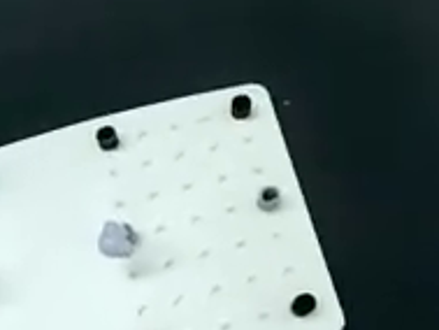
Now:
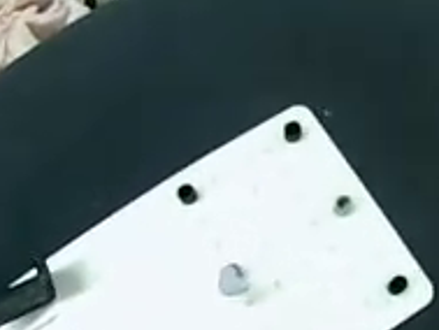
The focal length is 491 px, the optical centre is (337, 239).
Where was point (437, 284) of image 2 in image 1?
[350, 317]
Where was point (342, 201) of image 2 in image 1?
[269, 193]
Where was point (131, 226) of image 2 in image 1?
[40, 155]
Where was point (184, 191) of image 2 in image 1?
[104, 133]
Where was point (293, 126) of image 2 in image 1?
[243, 101]
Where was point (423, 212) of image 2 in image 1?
[359, 235]
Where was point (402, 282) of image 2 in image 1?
[310, 303]
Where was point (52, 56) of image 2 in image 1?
out of view
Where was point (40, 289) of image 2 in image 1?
out of view
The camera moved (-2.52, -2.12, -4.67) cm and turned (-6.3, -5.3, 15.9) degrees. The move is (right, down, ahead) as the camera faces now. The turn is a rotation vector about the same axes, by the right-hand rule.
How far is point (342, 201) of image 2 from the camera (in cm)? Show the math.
In image 1: (269, 193)
Lens distortion: small
With the camera's turn undone = (269, 193) rotated by (6.3, 5.3, -15.9) degrees = (296, 154)
Shift in y = 154 − 201 = -47 px
Pixels from centre = 154 − 239 = -85 px
Depth = (focal length × move down − pixels from centre × move ahead) ÷ shift = (491 × (-2.12) − (-85) × (-4.67)) ÷ (-47) = (-1040.92 − 396.95) ÷ (-47) = -1437.87 ÷ (-47) = 30.6 cm
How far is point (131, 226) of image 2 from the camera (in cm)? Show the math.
In image 1: (40, 155)
Lens distortion: too large to triangulate
Depth by eye ≈ 30.3 cm
